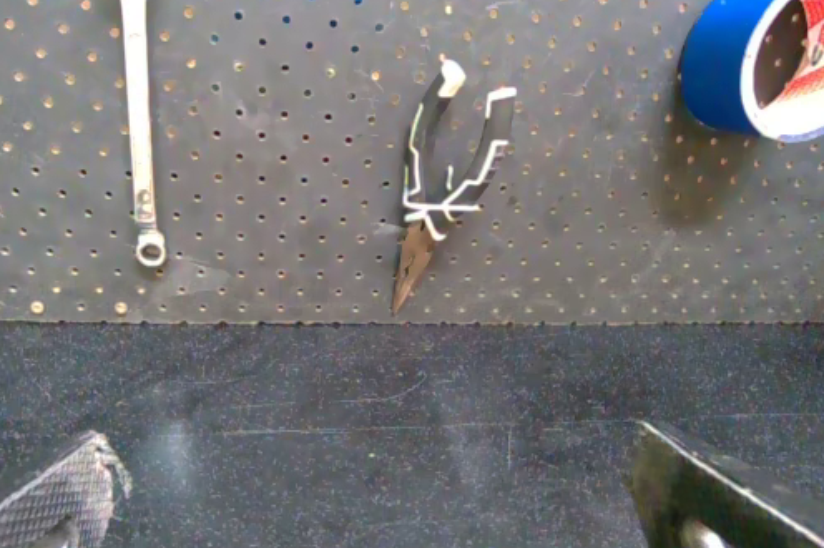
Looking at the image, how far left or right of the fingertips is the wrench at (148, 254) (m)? To line the gripper up with the wrench at (148, 254), it needs to move 0.150 metres to the left.
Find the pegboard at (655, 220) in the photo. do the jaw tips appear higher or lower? In the photo, the jaw tips appear lower than the pegboard at (655, 220).
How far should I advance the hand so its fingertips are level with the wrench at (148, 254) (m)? Projected onto the approach axis, the distance from the fingertips to the wrench at (148, 254) comes to 0.232 metres.
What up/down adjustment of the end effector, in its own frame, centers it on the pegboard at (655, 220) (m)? The TCP, moving up or down in the gripper's own frame to center on the pegboard at (655, 220), needs to go 0.069 metres down.
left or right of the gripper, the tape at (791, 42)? Horizontally, the tape at (791, 42) is offset from the gripper to the right.
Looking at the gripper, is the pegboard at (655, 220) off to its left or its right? Relative to my fingers, the pegboard at (655, 220) is on my right.
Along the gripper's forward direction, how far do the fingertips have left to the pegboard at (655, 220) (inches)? The fingertips would come level with the pegboard at (655, 220) after a forward move of 11.6 inches.
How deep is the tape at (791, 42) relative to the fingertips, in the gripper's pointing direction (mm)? The forward distance from the fingertips along the gripper's axis to the tape at (791, 42) is 297 millimetres.
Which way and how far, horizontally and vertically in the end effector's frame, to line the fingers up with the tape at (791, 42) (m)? To center the tape at (791, 42) on the tool axis, the gripper moves 0.246 metres to the right and 0.049 metres up.
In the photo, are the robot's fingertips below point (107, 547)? No.
